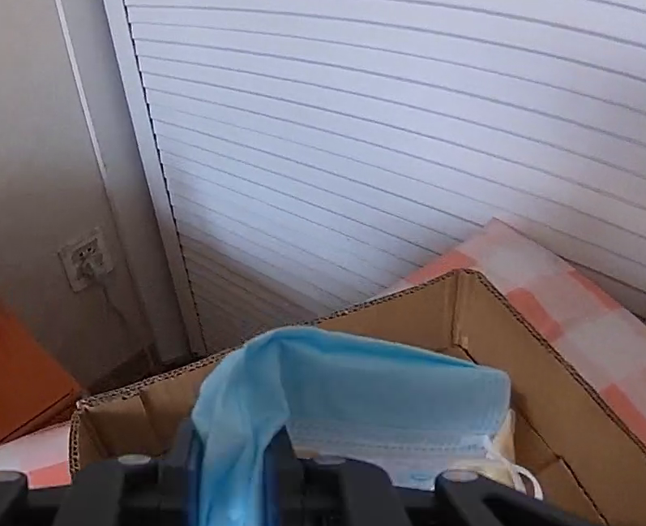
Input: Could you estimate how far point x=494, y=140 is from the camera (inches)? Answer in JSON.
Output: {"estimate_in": 19.4}
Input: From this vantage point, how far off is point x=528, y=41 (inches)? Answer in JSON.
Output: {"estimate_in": 16.7}
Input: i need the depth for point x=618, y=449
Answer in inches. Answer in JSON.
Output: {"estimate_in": 10.3}
